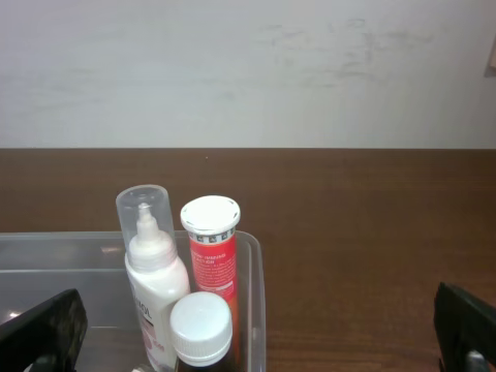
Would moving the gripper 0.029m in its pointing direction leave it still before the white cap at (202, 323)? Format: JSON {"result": true}
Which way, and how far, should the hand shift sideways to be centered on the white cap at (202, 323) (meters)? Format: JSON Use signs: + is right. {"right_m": -0.021}
